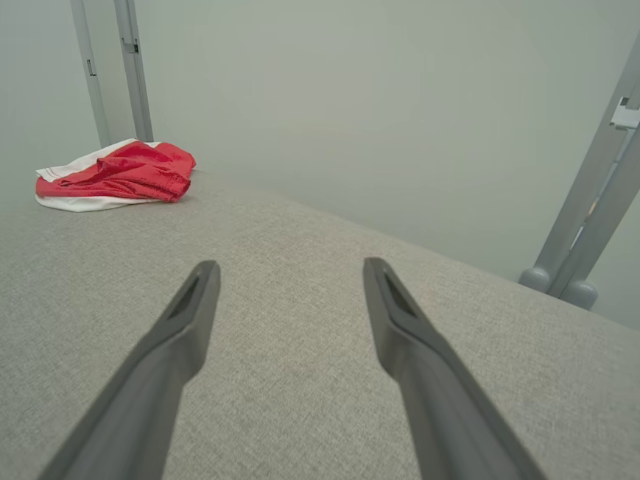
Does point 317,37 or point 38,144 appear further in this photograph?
point 38,144

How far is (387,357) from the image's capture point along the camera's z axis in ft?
0.284

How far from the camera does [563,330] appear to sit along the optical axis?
0.293m

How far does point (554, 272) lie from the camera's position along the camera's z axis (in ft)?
1.993

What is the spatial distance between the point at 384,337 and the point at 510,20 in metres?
0.569

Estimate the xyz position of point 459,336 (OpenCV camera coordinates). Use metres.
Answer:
(0.097, 0.068, 0.267)

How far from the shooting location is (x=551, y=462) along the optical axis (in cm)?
19.2

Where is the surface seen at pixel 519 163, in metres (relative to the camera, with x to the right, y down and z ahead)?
(0.291, -0.113, 0.564)

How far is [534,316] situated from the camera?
1.003 feet

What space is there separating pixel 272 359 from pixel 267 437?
0.166 ft

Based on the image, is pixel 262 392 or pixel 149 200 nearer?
pixel 262 392

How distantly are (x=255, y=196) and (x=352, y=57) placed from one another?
0.335m

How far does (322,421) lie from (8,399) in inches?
7.23

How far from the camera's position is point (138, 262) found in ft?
0.995

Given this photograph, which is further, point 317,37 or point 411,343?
point 317,37

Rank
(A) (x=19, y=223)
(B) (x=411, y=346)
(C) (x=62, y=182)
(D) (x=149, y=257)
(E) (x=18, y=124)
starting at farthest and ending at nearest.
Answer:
1. (E) (x=18, y=124)
2. (C) (x=62, y=182)
3. (A) (x=19, y=223)
4. (D) (x=149, y=257)
5. (B) (x=411, y=346)

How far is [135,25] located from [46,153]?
1.243 feet

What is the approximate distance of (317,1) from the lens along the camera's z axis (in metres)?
0.607

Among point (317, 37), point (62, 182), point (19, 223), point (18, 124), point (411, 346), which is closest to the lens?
point (411, 346)

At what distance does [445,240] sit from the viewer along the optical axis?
2.199 feet

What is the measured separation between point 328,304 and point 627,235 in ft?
1.635

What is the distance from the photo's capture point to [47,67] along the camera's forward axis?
28.33 inches

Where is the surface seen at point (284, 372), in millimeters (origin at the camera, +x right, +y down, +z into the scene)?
(-22, 81, 220)
